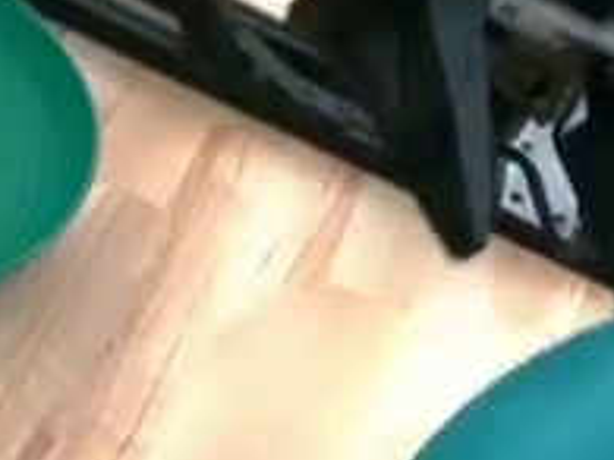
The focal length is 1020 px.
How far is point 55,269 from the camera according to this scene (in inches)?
19.68

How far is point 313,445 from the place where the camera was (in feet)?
1.559

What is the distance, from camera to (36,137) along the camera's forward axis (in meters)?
0.534

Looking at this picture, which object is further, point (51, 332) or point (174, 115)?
point (174, 115)

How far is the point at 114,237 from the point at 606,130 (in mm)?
287

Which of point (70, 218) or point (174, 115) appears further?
point (174, 115)

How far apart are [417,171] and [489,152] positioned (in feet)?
0.064

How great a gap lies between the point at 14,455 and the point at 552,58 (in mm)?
266

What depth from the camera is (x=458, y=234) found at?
243 mm

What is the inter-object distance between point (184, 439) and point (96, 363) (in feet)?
0.165

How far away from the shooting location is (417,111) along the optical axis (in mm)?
252

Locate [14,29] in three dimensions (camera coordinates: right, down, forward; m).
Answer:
(-0.134, -0.094, 0.558)

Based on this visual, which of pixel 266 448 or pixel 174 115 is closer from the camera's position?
pixel 266 448

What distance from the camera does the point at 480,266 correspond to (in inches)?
23.55

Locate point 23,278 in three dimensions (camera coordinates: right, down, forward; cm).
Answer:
(-11.9, 2.3, 49.2)

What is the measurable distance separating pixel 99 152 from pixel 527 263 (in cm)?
25.2

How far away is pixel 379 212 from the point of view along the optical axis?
1.969 feet

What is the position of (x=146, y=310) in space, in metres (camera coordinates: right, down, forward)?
(-0.070, 0.038, 0.500)

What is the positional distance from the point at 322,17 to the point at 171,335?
25.5cm

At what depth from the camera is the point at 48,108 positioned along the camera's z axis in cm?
54.2

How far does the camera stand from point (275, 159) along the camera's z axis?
601 mm
